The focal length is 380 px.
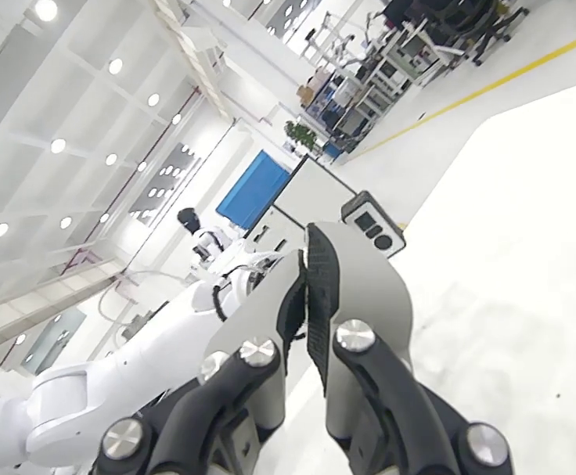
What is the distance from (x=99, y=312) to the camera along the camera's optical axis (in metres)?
5.795

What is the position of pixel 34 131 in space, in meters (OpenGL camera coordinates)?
(-2.762, 1.162, -4.007)

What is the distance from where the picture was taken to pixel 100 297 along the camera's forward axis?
5.846 metres

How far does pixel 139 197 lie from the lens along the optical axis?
6119mm

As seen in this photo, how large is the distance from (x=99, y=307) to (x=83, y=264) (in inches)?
31.44

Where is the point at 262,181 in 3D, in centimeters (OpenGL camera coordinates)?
(-14.9, 34.8, -232.3)

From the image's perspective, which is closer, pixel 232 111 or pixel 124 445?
pixel 124 445

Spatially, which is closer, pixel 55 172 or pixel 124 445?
pixel 124 445

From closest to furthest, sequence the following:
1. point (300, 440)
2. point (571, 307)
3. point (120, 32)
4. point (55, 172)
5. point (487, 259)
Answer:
point (571, 307)
point (487, 259)
point (300, 440)
point (120, 32)
point (55, 172)

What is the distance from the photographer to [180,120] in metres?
6.144

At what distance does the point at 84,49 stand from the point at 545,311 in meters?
4.813

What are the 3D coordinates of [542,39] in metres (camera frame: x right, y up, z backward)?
(1.921, 1.494, -2.776)

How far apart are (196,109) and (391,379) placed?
261.83 inches

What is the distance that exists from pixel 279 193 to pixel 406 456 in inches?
85.50

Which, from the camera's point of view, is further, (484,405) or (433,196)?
(433,196)

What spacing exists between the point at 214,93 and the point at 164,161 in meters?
1.353

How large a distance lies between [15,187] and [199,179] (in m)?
2.635

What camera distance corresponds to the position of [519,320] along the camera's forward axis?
300mm

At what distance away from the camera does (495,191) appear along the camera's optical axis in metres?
0.451

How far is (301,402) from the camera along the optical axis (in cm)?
58.5

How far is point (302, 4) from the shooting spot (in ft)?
19.892

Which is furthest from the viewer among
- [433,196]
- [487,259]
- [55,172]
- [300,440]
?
[55,172]

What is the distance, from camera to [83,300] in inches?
228.42
